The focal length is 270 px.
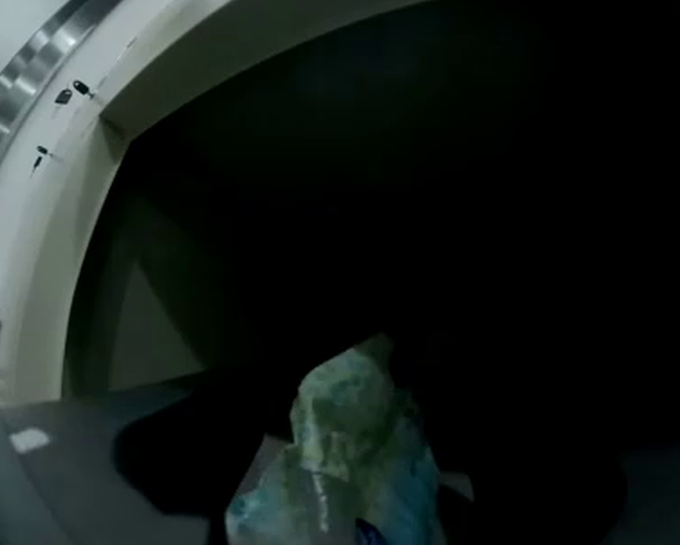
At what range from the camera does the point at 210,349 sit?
0.193m

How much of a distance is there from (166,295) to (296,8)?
0.173 meters

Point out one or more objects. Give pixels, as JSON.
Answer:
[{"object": "crumpled greenish-blue plastic bag", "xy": [338, 506]}]

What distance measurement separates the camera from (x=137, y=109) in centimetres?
10.7

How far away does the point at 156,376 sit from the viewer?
0.151 metres

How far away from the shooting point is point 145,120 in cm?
11.2

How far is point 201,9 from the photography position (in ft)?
0.228

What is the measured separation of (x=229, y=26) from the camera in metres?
0.072

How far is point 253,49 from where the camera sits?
0.078m

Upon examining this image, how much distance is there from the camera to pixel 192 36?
76 millimetres

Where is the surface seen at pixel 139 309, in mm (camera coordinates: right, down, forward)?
(-120, 25, 146)

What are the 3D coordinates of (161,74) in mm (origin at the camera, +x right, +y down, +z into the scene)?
(-81, -84, 90)
